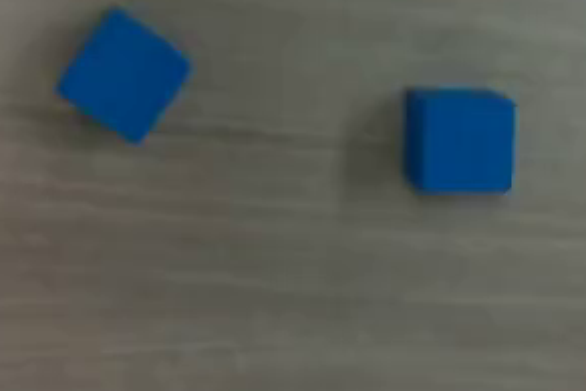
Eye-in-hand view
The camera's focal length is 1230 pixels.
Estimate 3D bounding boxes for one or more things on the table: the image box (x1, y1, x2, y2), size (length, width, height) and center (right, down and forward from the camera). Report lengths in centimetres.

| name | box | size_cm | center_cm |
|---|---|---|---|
| blue cube | [405, 89, 516, 193] | [2.7, 2.7, 2.7] | [4.4, -1.7, 34.2] |

